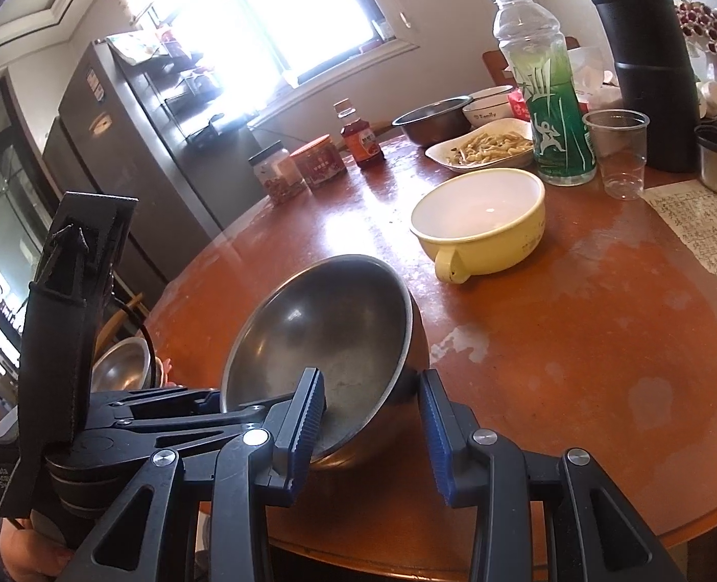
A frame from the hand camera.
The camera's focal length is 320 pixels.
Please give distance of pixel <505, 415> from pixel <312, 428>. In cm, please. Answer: 11
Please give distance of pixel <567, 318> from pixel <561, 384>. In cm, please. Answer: 5
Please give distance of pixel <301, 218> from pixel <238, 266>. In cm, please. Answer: 14
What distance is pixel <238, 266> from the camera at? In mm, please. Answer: 527
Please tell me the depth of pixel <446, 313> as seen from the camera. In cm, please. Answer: 22
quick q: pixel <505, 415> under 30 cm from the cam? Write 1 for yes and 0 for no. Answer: 1
